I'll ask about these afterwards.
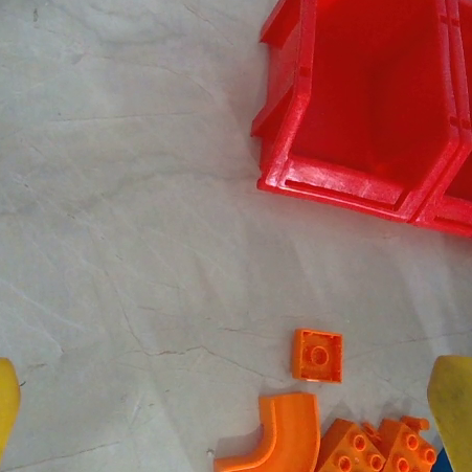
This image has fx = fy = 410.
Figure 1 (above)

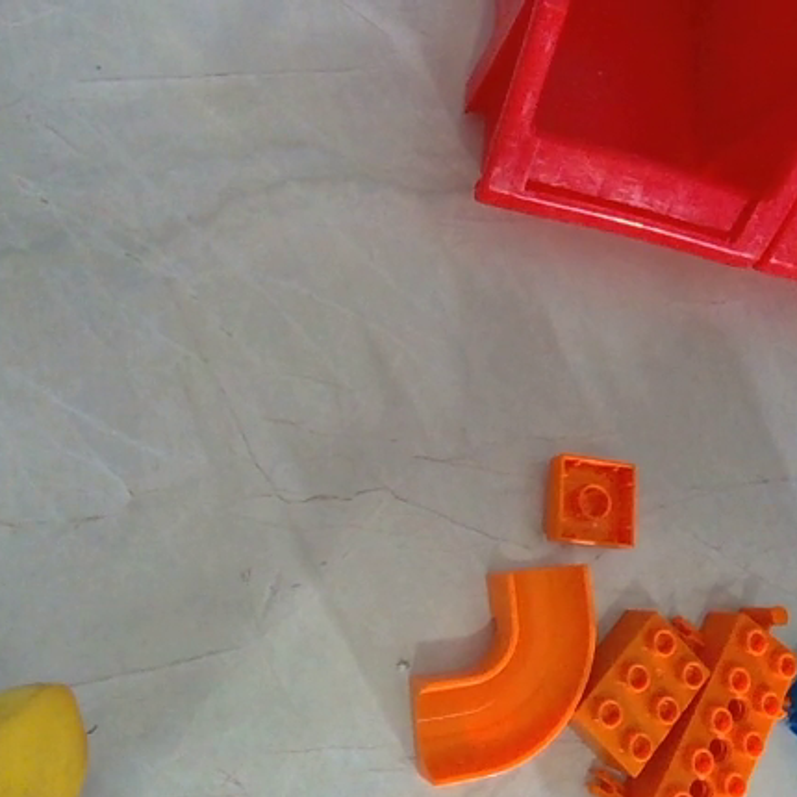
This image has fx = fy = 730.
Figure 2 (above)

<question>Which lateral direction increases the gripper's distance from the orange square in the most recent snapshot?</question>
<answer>left</answer>
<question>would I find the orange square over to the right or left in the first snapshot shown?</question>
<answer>right</answer>
